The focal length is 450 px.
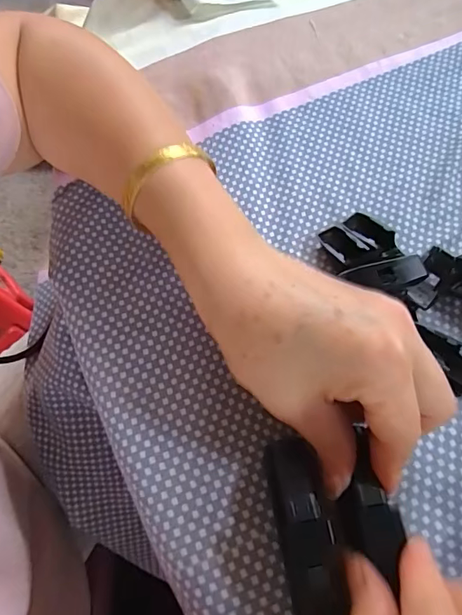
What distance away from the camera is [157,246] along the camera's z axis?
260mm

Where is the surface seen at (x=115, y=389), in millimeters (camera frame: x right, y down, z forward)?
(-57, 39, 231)

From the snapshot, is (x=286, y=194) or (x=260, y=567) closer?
(x=260, y=567)

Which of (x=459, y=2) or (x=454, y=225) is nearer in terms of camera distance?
(x=454, y=225)

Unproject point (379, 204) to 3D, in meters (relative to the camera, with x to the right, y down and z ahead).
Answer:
(0.093, -0.066, 0.269)

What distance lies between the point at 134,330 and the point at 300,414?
0.103m

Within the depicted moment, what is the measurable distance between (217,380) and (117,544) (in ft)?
0.738

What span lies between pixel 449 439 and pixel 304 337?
4.22 inches

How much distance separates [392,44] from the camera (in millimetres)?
324

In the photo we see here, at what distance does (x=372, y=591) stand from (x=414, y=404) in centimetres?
7.0

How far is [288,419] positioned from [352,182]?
0.162m

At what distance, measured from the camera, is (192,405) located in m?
0.227

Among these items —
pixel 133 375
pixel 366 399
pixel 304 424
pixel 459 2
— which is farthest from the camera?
pixel 459 2

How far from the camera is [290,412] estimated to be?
185 mm

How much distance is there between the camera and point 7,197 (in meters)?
1.286

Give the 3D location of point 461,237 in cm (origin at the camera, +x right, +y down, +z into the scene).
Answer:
(13.8, -4.3, 25.9)

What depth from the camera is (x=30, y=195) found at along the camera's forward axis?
1.281 metres

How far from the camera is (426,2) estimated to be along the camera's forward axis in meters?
0.343

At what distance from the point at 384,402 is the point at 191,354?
10.5 cm

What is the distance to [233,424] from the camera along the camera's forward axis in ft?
0.734

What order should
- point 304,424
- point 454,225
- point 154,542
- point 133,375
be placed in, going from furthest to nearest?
1. point 454,225
2. point 133,375
3. point 154,542
4. point 304,424

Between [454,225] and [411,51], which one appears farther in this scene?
[411,51]

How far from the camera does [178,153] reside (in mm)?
212
